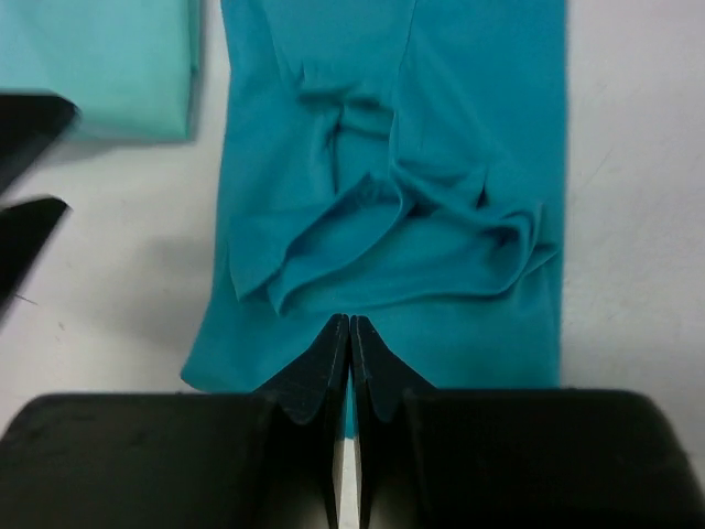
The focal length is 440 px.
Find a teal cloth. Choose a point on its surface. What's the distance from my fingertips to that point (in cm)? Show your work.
Where the fingertips would meet: at (341, 317), depth ≈ 14.9 cm
Teal cloth: at (390, 193), depth ≈ 25.4 cm
Forward = object depth - fingertip depth = 25.4 - 14.9 = 10.5 cm
Right of the fingertips ≈ 2.6 cm
Down from the fingertips ≈ -5.9 cm
Distance = √(forward² + right² + down²) = √(10.5² + 2.6² + (-5.9)²) = 12.3 cm
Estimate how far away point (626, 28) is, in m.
0.225
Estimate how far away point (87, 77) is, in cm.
31.3
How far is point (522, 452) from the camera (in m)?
0.030
